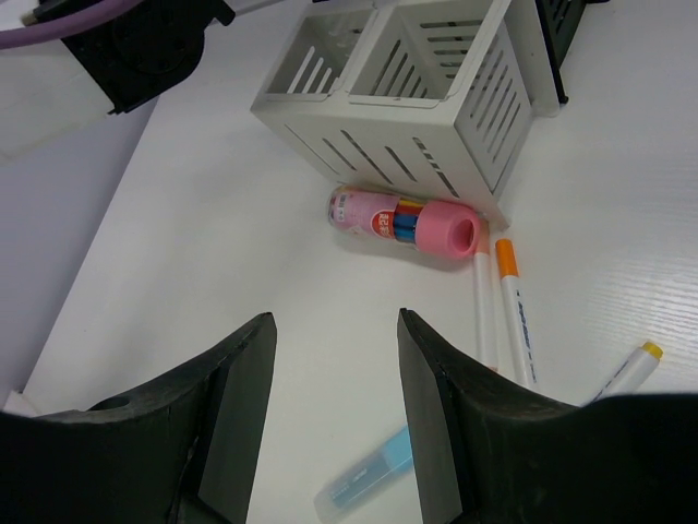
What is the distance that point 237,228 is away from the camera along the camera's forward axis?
0.52 meters

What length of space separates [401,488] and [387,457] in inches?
0.94

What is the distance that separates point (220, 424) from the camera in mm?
86

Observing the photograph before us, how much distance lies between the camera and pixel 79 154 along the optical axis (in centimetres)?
69.8

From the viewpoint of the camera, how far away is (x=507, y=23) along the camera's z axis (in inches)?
10.19

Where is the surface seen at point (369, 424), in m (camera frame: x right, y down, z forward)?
(0.014, 0.125, 0.337)

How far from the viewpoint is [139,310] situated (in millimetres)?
571

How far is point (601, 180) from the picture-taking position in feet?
1.00

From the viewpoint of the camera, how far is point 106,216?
2.385 feet

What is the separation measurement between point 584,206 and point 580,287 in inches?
2.36

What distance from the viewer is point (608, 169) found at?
0.996 ft

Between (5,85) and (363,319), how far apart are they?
0.28 m

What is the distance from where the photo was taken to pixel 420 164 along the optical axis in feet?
0.96

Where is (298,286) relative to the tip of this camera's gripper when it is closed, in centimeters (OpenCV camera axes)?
(-4.7, 0.2, 28.0)

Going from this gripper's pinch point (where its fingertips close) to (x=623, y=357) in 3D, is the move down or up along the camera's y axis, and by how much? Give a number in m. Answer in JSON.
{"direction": "down", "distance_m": 0.037}

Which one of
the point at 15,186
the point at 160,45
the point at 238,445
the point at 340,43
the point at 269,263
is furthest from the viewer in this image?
the point at 15,186

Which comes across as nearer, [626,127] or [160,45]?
[160,45]

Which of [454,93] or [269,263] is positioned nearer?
[454,93]

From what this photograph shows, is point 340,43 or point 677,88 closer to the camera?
point 677,88

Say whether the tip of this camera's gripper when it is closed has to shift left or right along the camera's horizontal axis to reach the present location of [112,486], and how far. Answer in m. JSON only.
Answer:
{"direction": "left", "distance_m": 0.025}

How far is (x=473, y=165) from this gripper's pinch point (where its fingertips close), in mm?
160

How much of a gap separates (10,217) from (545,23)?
2.427ft

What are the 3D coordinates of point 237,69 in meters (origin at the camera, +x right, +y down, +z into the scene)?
(-0.174, -0.299, 0.655)

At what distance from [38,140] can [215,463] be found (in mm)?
232

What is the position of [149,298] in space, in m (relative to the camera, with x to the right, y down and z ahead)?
(-0.266, 0.044, 0.567)

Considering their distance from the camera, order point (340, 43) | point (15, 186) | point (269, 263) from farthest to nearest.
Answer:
point (15, 186), point (269, 263), point (340, 43)

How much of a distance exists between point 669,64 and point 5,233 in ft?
2.70
